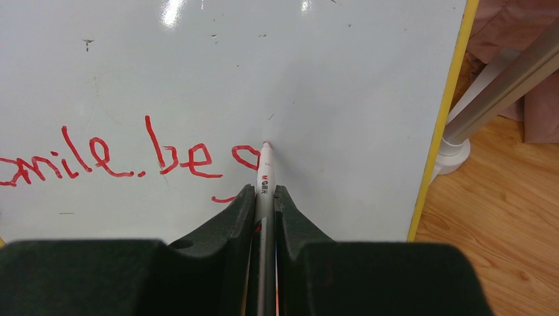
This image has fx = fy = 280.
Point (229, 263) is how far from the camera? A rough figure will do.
7 cm.
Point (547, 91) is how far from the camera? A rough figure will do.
32 cm.
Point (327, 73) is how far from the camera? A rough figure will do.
16 cm.
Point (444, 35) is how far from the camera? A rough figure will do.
15 cm.
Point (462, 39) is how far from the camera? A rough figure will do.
15 cm.
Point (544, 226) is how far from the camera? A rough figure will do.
31 cm.
